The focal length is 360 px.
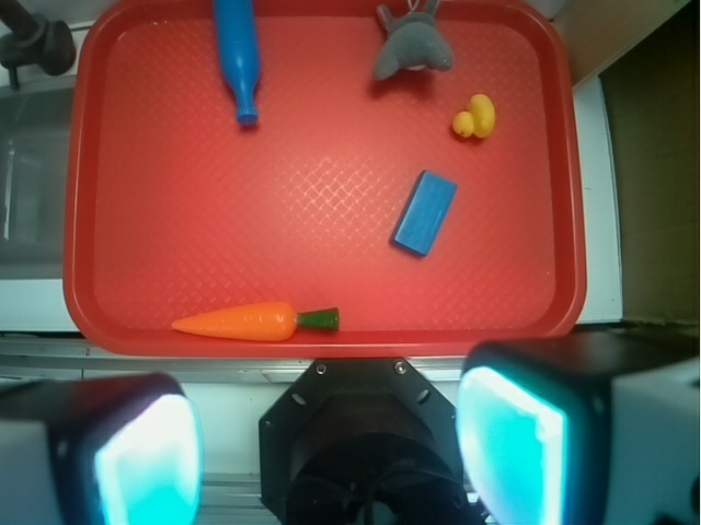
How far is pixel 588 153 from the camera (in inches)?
12.01

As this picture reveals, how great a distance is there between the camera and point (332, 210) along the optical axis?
291 mm

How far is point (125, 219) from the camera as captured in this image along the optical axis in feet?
0.930

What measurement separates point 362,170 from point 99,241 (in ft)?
0.720

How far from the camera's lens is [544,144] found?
0.301 metres

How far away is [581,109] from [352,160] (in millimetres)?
214

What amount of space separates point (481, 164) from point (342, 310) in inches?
6.60

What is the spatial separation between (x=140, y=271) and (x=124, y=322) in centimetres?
4.2

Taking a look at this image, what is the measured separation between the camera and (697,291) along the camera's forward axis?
235 millimetres

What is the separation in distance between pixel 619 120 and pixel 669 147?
60 millimetres

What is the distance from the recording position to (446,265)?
0.962 ft

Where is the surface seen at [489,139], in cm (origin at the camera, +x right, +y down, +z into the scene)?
(13.2, -10.8, 29.9)

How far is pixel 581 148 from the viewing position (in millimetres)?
305

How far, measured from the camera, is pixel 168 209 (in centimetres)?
28.5

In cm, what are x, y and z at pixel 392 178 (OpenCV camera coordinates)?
(4.9, -7.3, 29.4)

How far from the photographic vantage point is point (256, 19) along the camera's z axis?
297 millimetres

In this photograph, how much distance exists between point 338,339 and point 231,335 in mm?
81

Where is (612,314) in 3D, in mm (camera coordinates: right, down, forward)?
(246, 41, 301)
